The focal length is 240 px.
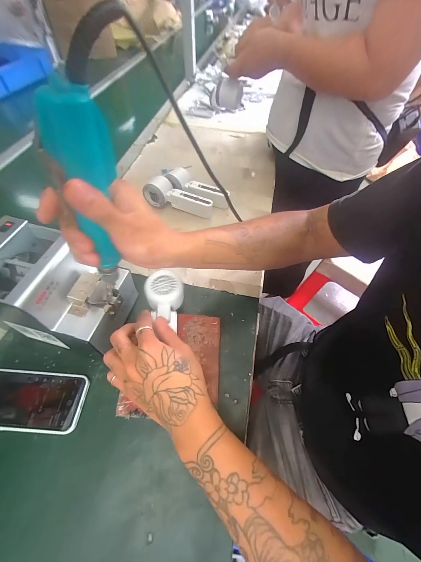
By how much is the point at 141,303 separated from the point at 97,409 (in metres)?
0.175

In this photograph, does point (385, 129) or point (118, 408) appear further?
point (385, 129)

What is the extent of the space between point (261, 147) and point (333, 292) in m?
0.913

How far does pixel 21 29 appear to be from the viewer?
3.600ft

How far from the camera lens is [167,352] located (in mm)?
266

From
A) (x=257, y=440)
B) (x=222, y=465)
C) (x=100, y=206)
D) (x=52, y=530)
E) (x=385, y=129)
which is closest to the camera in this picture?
(x=100, y=206)

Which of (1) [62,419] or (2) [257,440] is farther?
(2) [257,440]

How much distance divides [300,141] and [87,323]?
607 millimetres

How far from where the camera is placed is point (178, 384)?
0.829ft

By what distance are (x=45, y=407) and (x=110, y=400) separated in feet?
0.283

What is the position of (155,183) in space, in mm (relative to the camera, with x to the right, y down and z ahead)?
(-127, -224, 542)

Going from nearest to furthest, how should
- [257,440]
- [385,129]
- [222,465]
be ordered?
[222,465], [257,440], [385,129]

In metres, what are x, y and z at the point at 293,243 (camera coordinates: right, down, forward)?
(0.124, -0.057, 0.356)

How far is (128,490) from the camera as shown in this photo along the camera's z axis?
0.290 m

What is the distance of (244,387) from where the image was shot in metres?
0.355

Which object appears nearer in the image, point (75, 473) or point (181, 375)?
point (181, 375)

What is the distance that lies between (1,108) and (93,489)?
134.1cm

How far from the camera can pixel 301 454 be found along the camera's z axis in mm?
411

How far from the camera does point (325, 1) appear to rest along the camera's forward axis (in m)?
0.431

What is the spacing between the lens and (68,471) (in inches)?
11.89

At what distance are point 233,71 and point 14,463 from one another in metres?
0.784

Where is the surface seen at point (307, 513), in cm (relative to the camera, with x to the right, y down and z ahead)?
(8.9, 21.3, 21.7)

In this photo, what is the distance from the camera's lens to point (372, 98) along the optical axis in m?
0.453
